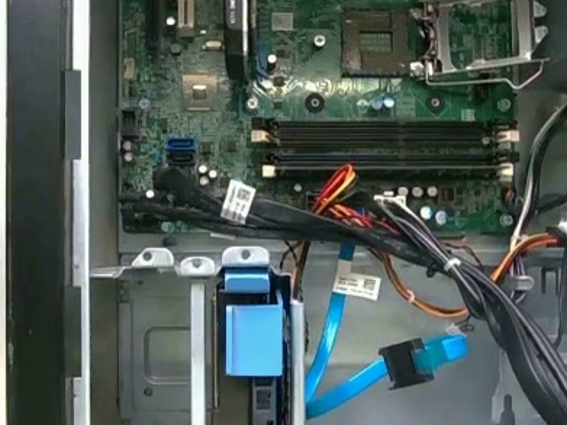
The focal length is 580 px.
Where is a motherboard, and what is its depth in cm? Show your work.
Location: (277, 41)
Opposite edges: (121, 60), (499, 60)
Size in the image = 499 - 121 = 378 px
Real size ~ 23.4 cm
Depth = focal length * real size / size in the image = 580 * 23.4 / 378 = 35.9 cm
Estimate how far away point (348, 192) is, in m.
0.29
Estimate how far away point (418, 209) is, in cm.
35.4
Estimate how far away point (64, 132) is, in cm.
20.0
